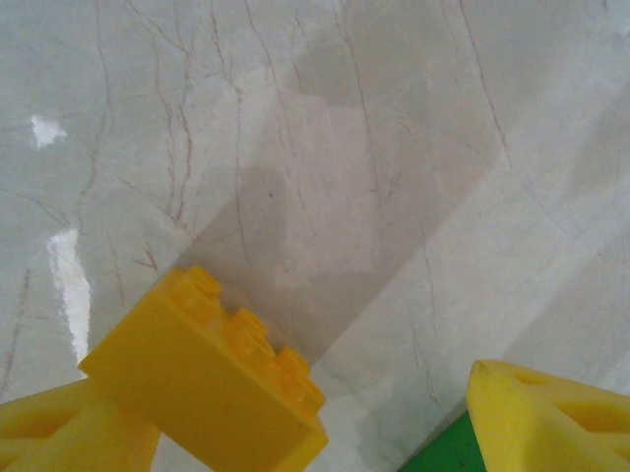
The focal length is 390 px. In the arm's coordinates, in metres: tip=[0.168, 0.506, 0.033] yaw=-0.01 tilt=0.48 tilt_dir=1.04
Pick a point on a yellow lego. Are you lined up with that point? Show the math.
Yellow lego: at (207, 383)
Going straight down, the gripper lands at: (316, 383)
Gap right in the picture: about -0.025 m
Gap up in the picture: about 0.007 m
Picture right, in the arm's axes = (cos(yaw), sin(yaw)) = (cos(-0.01), sin(-0.01)) = (1.000, -0.010)
Picture up, in the arm's axes = (-sin(yaw), cos(yaw)) = (0.010, 1.000)
Move = gap right * picture right + gap up * picture up = -0.025 * (1.000, -0.010) + 0.007 * (0.010, 1.000) = (-0.025, 0.007) m
Goal = tip + move = (0.168, 0.506) + (-0.025, 0.007) = (0.143, 0.513) m
Length of the move = sqrt((-0.025)^2 + 0.007^2) = 0.026 m
Lined up (within 0.02 m)? 0.026 >= 0.02, so no
